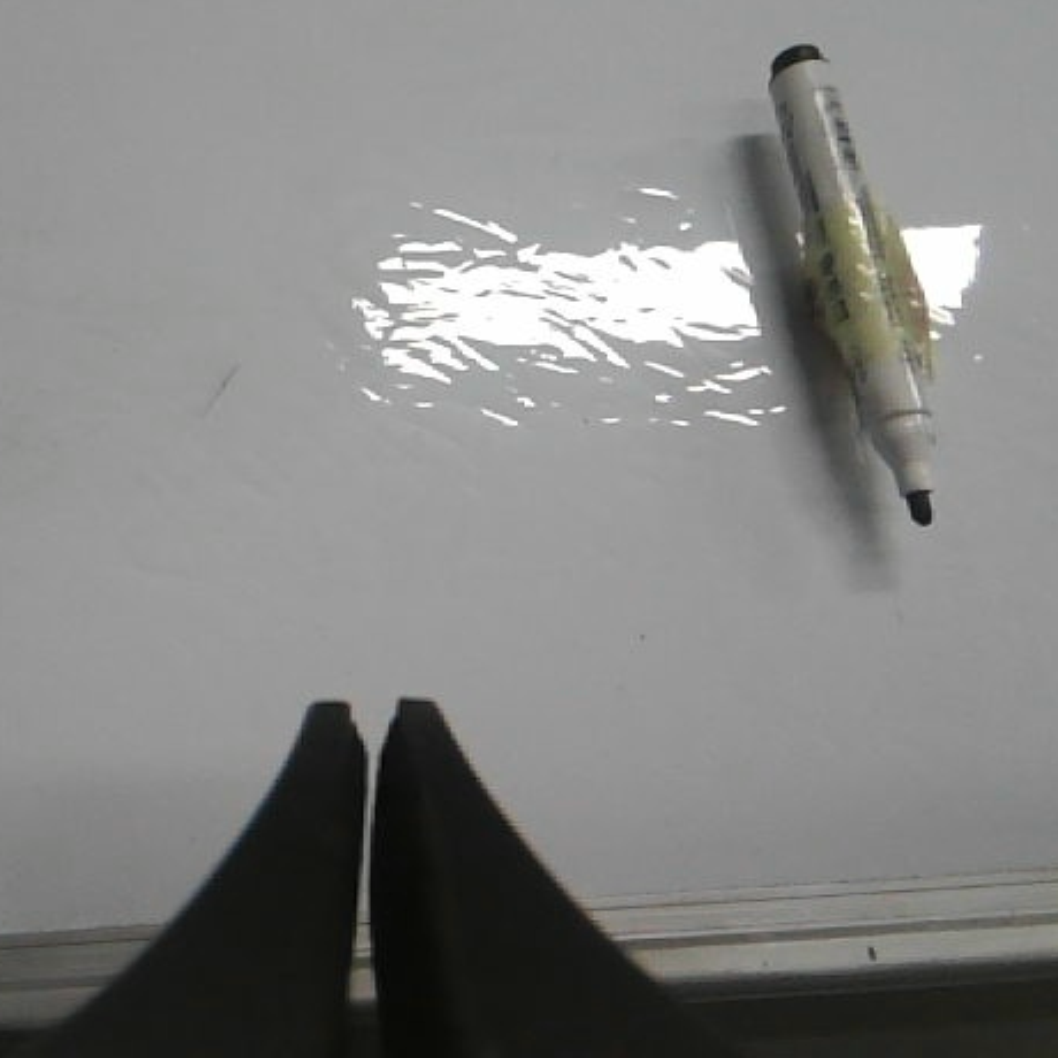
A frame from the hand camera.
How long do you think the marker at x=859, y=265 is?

12 centimeters.

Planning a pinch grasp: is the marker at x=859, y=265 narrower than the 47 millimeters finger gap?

Yes.

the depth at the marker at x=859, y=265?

27 centimeters.

